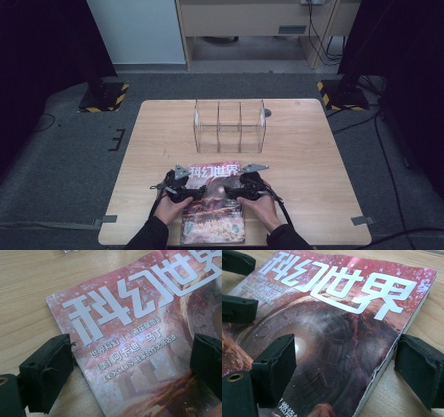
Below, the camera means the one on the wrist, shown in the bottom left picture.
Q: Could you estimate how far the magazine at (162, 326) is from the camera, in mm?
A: 113 millimeters.
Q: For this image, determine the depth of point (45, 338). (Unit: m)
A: 0.11 meters.
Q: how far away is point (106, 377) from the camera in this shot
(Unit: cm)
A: 10 centimeters.
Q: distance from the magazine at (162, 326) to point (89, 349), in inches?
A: 2 inches.
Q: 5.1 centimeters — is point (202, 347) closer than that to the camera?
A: No.
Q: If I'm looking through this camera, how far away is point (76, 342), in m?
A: 0.10 meters.
